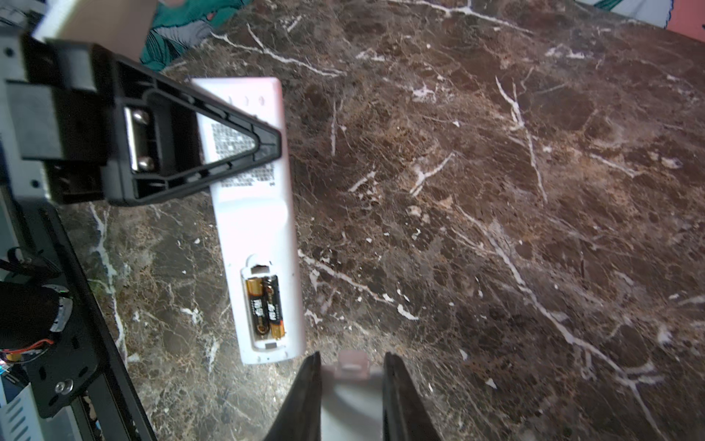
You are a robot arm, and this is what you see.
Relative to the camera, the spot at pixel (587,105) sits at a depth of 0.286 meters.
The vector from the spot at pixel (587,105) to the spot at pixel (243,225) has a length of 0.389 meters.
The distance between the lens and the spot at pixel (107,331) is 0.283 meters.
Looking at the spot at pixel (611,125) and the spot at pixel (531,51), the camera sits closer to the spot at pixel (611,125).
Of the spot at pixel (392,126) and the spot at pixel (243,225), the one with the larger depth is the spot at pixel (392,126).
